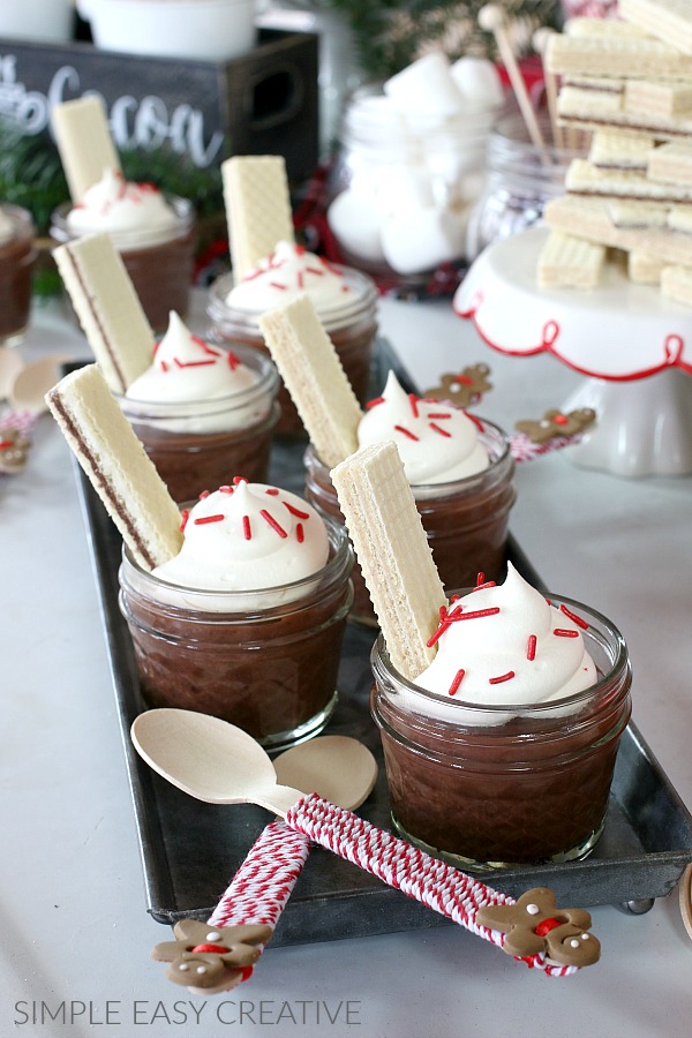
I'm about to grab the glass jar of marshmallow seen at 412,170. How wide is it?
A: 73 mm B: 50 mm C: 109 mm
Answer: A
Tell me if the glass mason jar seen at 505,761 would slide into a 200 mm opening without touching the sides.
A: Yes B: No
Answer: A
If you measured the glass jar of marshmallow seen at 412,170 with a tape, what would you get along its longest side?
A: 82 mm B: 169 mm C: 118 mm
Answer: C
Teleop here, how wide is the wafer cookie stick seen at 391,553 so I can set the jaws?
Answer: 19 mm
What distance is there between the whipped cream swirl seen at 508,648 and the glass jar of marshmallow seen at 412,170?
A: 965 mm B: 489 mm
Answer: B
